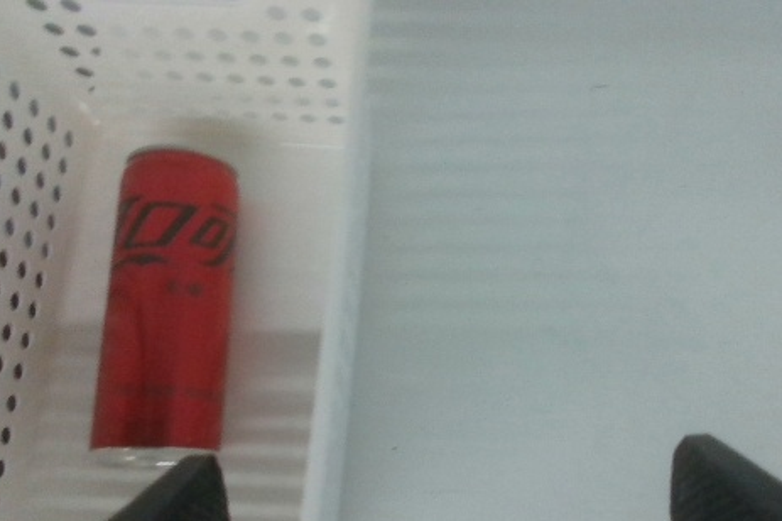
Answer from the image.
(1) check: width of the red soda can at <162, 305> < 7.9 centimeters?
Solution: Yes.
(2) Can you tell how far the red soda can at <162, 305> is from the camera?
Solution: 33.3 centimeters.
